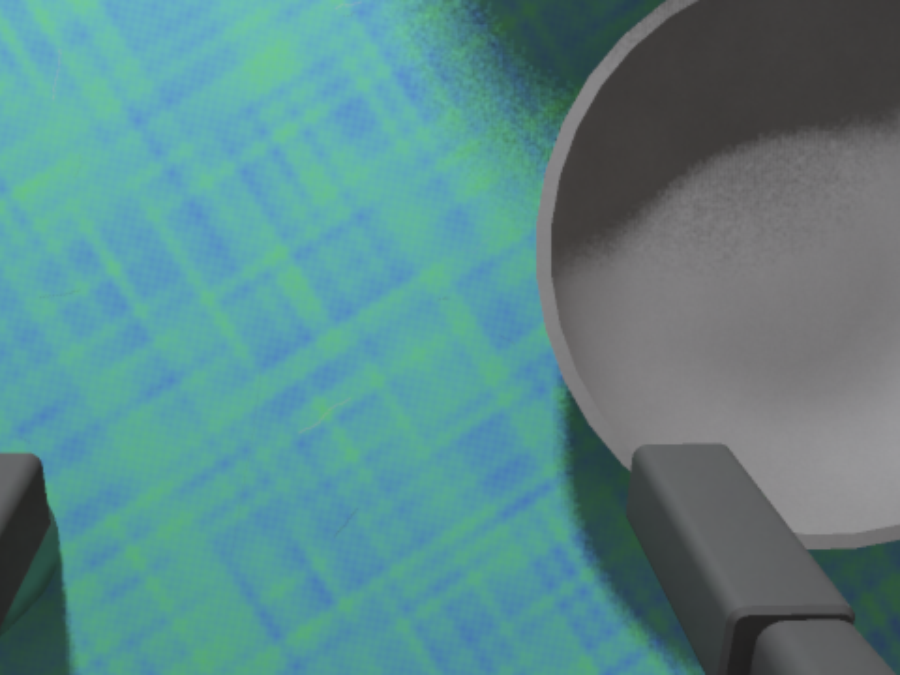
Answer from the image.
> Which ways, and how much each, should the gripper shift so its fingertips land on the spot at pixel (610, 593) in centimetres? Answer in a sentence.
For the jaws to reach the spot at pixel (610, 593), they need to travel 6.0 centimetres to the right, 8.2 centimetres down and 8.8 centimetres forward.
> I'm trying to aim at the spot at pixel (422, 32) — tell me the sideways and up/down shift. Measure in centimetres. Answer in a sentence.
To face the spot at pixel (422, 32) head-on, the hand should translate 1.9 centimetres to the right and 3.5 centimetres up.
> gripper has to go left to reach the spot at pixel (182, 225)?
yes
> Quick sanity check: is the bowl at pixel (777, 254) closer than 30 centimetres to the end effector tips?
yes
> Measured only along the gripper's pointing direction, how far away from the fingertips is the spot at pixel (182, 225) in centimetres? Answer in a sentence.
The approach depth from the fingertips to the spot at pixel (182, 225) is about 11.6 centimetres.
